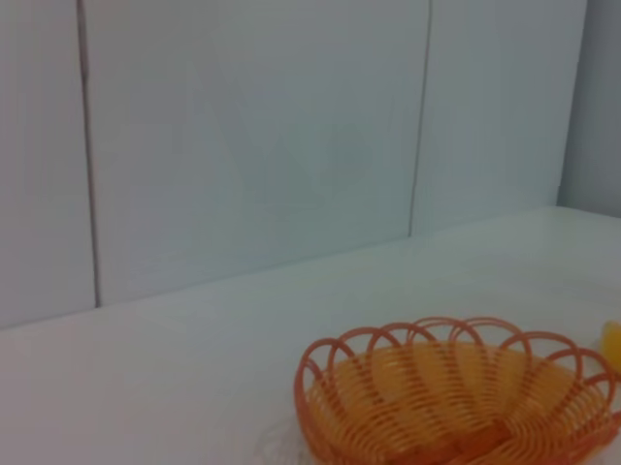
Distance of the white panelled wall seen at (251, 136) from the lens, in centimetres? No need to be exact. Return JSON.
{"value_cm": 53}
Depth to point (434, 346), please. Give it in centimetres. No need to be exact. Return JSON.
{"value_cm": 34}
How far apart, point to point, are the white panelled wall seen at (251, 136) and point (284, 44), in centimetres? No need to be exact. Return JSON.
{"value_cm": 9}
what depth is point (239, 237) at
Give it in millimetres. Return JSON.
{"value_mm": 546}
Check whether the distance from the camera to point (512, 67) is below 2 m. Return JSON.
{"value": true}
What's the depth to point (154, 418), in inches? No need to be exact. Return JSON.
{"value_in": 13}
